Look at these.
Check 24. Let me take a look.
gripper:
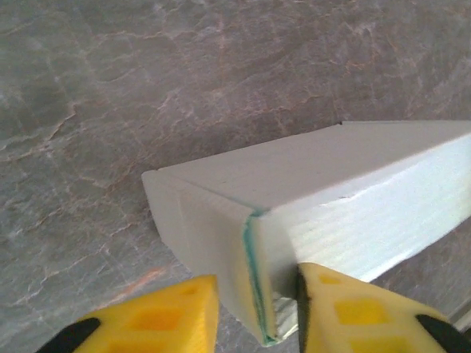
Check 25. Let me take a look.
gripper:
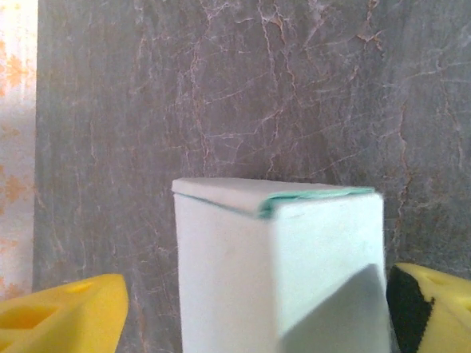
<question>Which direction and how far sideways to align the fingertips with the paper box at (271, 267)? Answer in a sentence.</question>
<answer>Compared with the fingertips, the paper box at (271, 267) sits off to the side by 0.4 cm right.</answer>
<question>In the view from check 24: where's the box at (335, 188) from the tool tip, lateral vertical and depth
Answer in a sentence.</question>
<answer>In the end effector's own frame, reaching the box at (335, 188) takes a move of 2.5 cm right, 2.3 cm up and 1.6 cm forward.</answer>
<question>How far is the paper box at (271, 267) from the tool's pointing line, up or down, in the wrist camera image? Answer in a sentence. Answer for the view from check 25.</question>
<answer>Aligning the fingers with the paper box at (271, 267), as seen in the wrist camera, takes a vertical move of 1.0 cm up.</answer>
